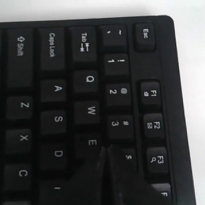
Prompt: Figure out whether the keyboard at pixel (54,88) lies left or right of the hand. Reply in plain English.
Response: From the hand's current position, the keyboard at pixel (54,88) is to the left.

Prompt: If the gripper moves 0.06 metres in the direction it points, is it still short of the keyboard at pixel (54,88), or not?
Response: no

